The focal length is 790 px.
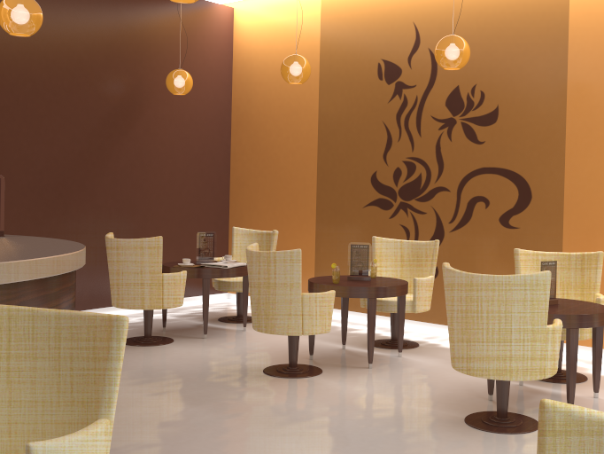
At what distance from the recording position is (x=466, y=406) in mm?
5386

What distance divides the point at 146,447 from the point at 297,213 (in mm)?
5221

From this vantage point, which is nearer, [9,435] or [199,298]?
[9,435]

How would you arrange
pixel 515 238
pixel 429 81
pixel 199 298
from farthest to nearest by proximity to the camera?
pixel 199 298
pixel 429 81
pixel 515 238

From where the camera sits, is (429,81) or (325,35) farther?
(325,35)

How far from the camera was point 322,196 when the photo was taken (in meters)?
9.19

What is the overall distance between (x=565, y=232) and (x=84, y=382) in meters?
5.31

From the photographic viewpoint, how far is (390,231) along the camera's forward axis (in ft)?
28.0

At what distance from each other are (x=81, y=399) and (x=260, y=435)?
1.95m

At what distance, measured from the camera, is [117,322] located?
273cm

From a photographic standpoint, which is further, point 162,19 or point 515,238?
point 162,19

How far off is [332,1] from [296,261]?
423 cm

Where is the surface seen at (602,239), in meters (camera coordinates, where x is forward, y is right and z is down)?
(6.91, 2.70, 0.12)

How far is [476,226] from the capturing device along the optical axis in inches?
307

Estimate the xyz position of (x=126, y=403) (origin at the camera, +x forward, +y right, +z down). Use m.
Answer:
(5.41, -1.17, 1.18)

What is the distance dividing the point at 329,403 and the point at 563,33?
411cm

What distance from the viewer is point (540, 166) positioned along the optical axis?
730 cm

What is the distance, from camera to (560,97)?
715 centimetres

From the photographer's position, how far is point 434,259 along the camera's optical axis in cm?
745

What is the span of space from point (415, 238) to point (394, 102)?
4.93 ft

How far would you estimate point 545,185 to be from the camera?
727 centimetres

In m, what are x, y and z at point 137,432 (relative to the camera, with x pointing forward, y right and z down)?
(4.79, -0.97, 1.22)

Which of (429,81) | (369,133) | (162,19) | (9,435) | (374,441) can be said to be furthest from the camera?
(162,19)
